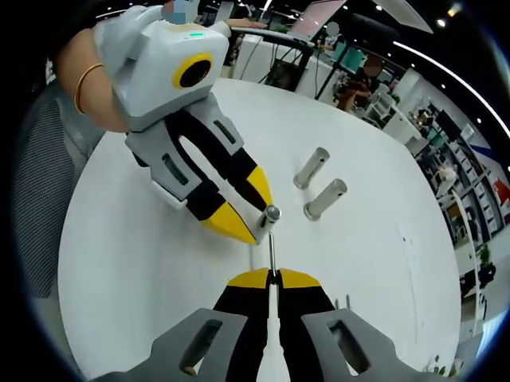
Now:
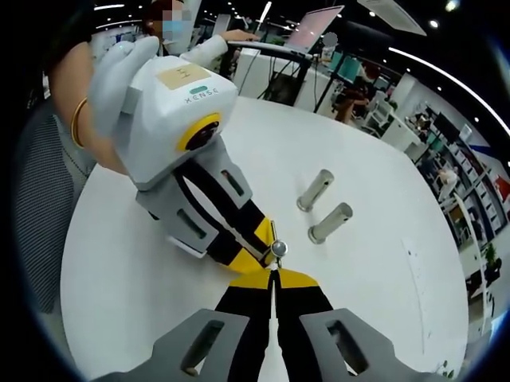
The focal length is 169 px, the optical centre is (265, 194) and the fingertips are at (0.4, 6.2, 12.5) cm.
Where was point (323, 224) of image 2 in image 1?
[318, 200]
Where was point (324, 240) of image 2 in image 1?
[319, 217]
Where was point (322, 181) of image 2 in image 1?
[318, 157]
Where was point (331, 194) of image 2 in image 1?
[327, 173]
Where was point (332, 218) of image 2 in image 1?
[327, 193]
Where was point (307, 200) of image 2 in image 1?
[304, 178]
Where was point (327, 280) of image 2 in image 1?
[321, 256]
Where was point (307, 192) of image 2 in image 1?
[303, 170]
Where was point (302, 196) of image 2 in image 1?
[298, 174]
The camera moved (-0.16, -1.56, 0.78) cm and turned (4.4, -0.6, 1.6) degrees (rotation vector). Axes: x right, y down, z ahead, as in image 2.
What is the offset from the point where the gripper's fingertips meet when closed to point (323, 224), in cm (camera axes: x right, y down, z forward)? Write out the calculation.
Same point in image 1: (318, 200)
Lens distortion: too large to triangulate
Depth ~ 18.9 cm
Right of the camera ~ 6.7 cm
Down from the camera ~ 3.5 cm
From the fingertips = (right, down, depth) - fingertips = (6.7, 3.5, 18.9) - (0.4, 6.2, 12.5) = (6.3, -2.7, 6.4) cm
Would the fingertips close on that exact spot? no
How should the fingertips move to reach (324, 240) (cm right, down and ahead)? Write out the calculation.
Same point in image 1: (319, 217)
Lens distortion: too large to triangulate
Depth ~ 20.7 cm
Right of the camera ~ 7.7 cm
Down from the camera ~ 6.1 cm
From the fingertips = (right, down, depth) - fingertips = (7.7, 6.1, 20.7) - (0.4, 6.2, 12.5) = (7.3, -0.1, 8.2) cm
Would the fingertips close on that exact spot? no
